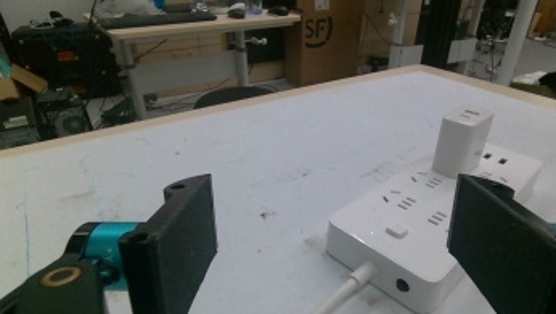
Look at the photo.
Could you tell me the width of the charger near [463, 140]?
Edge to edge, the charger near [463, 140] spans 3.9 centimeters.
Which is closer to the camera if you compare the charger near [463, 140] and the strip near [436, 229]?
When the charger near [463, 140] and the strip near [436, 229] are compared by distance to the camera, the closer is the strip.
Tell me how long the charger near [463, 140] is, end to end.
The object referred to as the charger near [463, 140] is roughly 6.0 centimeters long.
